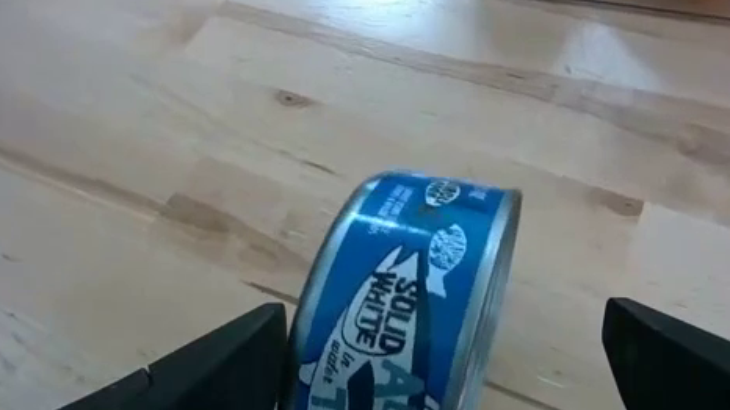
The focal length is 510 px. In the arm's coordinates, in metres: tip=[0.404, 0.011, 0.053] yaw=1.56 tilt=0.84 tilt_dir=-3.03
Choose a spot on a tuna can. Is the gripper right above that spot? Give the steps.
Tuna can: at (398, 354)
Going straight down, the gripper lands at: (458, 327)
Error right in the picture ≈ -0.010 m
Error up in the picture ≈ -0.011 m
Picture right, in the arm's axes = (cos(yaw), sin(yaw)) = (cos(1.56), sin(1.56)) = (0.011, 1.000)
Picture up, in the arm's axes = (-sin(yaw), cos(yaw)) = (-1.000, 0.011)
Move = error right * picture right + error up * picture up = -0.010 * (0.011, 1.000) + (-0.011) * (-1.000, 0.011) = (0.011, -0.010) m
Goal = tip + move = (0.404, 0.011) + (0.011, -0.010) = (0.415, 0.001) m
Length of the move = sqrt(0.011^2 + (-0.010)^2) = 0.015 m
Lined up (within 0.02 m)? 0.015 < 0.02, so yes
